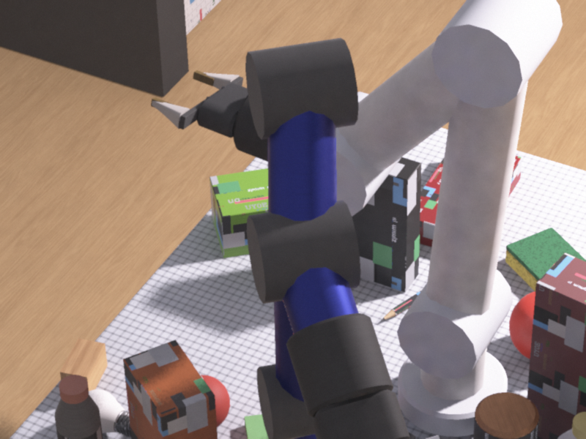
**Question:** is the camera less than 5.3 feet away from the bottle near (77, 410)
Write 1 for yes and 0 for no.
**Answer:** 0

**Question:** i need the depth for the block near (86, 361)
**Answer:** 7.4 feet

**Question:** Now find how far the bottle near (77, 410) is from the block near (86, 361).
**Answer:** 0.6 feet

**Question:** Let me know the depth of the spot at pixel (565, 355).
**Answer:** 6.8 feet

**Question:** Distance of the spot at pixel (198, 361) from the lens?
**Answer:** 7.5 feet

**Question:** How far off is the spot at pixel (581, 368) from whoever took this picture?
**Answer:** 6.8 feet

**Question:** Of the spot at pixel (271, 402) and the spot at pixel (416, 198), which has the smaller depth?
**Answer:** The spot at pixel (271, 402)

